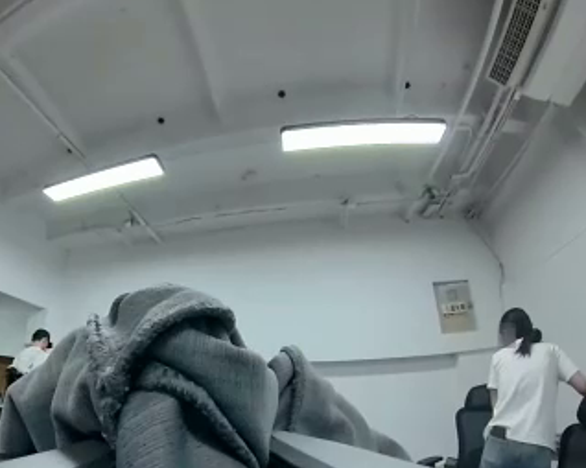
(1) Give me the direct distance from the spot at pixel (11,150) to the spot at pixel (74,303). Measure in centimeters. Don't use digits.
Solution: two hundred nine centimetres
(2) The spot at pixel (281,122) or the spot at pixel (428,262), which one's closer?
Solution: the spot at pixel (281,122)
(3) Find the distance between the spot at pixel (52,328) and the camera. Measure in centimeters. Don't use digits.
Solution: two hundred fifty-four centimetres
